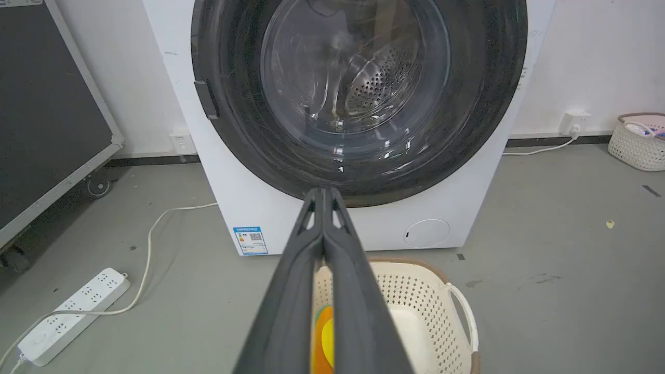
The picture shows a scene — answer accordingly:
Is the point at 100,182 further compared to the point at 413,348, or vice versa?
the point at 100,182

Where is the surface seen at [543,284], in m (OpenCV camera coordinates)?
(0.534, 0.257, 0.602)

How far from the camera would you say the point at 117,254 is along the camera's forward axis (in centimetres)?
77.0

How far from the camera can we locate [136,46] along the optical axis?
0.883 m

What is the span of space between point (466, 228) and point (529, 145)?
0.765 metres

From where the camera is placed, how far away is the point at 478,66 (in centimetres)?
36.5

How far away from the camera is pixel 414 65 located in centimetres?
43.7

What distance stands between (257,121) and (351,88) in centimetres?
18.1

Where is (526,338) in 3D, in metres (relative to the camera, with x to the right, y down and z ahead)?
(0.419, 0.334, 0.511)

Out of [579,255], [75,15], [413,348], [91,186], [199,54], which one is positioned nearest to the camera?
[199,54]

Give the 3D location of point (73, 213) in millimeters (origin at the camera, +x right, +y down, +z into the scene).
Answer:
(-1007, 126, 962)

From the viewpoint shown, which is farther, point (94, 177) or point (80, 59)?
point (94, 177)

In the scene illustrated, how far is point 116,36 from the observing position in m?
0.860

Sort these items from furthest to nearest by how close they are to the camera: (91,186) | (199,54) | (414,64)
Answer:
(91,186) → (414,64) → (199,54)

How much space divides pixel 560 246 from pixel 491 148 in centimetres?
46.5

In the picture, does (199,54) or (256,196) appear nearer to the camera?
(199,54)

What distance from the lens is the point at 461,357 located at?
392 millimetres

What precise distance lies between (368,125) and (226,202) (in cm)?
35.5

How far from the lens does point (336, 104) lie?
1.576 feet

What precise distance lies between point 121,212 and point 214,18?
3.068ft

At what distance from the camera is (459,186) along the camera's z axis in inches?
21.38

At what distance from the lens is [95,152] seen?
0.937 meters

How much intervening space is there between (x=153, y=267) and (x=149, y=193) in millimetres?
425
